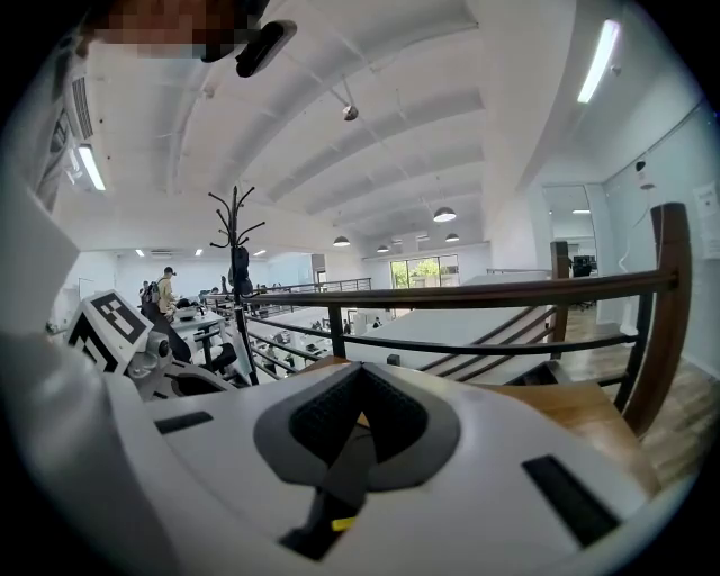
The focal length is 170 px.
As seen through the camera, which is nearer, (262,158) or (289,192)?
(262,158)

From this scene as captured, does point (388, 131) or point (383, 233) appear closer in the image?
point (388, 131)

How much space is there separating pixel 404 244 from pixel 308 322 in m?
4.54

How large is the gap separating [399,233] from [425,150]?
11.035 feet

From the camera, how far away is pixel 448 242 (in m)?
5.73

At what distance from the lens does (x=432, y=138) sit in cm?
284.2

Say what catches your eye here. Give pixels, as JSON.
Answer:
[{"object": "wooden post", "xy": [658, 315]}]

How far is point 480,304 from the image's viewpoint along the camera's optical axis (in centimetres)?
50.9

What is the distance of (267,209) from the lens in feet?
16.24

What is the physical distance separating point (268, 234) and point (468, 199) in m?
6.78

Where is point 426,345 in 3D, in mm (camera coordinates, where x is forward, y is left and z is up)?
(648, -264, -265)

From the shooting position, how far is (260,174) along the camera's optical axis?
353.3cm

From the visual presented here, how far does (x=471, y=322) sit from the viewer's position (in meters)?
1.85

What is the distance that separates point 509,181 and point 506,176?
0.354 ft

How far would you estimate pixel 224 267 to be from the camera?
17.836 ft

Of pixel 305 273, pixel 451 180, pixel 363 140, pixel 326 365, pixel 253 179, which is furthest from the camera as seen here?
pixel 305 273

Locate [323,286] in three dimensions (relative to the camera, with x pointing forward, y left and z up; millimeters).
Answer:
(5835, 1376, -163)

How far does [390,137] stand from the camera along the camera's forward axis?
2.88 meters
